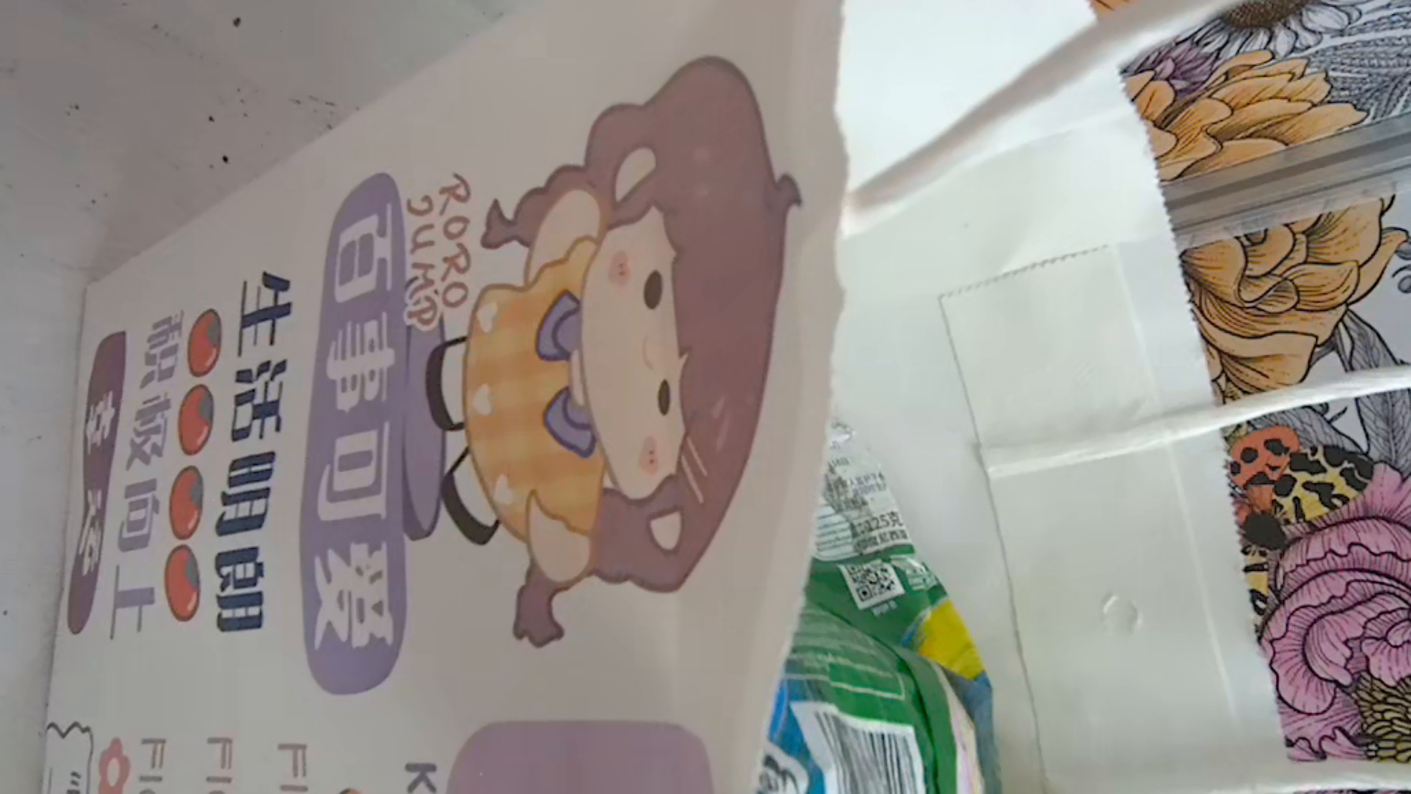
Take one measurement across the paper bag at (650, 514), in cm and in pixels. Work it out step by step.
Physical size ≈ 28.5 cm
Edges: (69, 514), (1224, 514)
Apparent size = 1224 - 69 = 1155 px
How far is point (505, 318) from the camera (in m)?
0.14
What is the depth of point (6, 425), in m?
0.25
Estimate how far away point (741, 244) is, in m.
0.11
